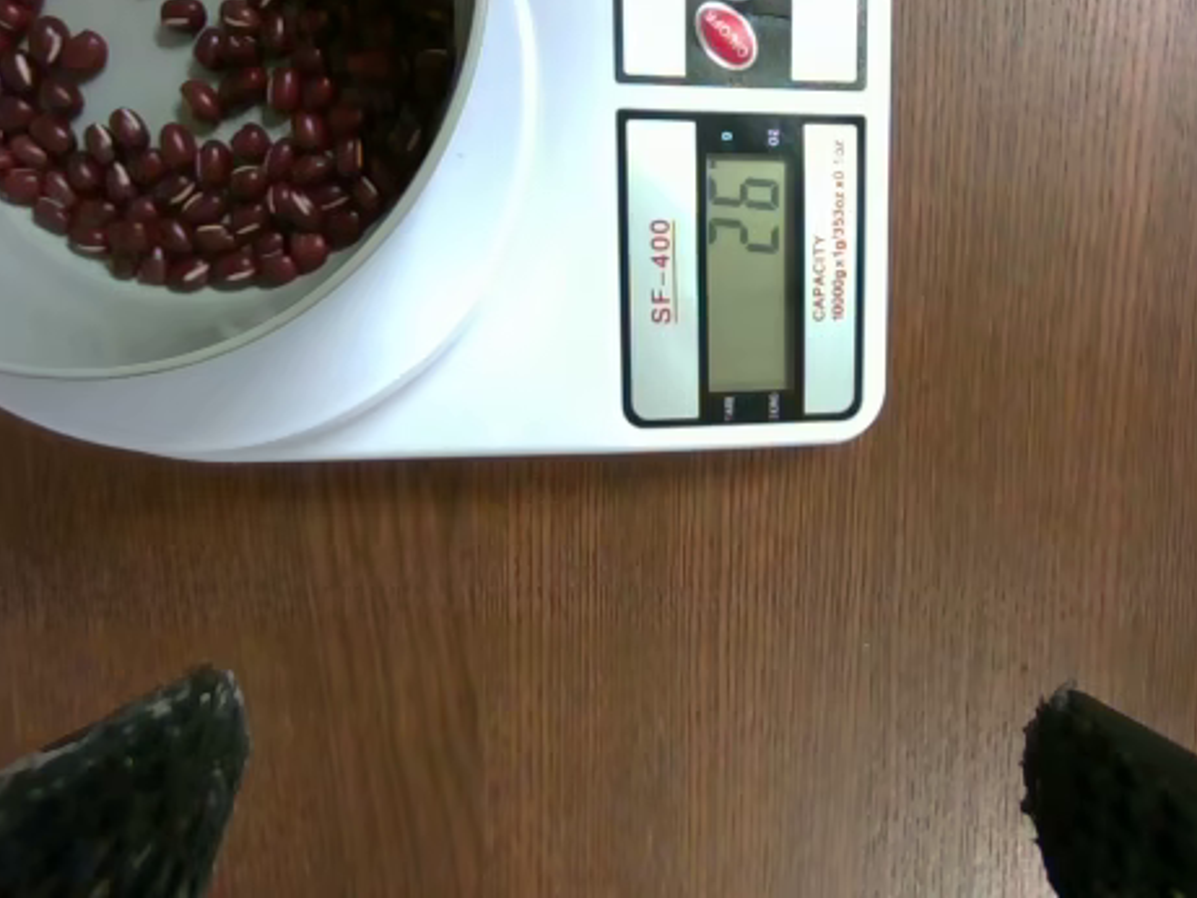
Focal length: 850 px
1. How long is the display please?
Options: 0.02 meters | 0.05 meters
0.05 meters
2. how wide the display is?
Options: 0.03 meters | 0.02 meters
0.02 meters
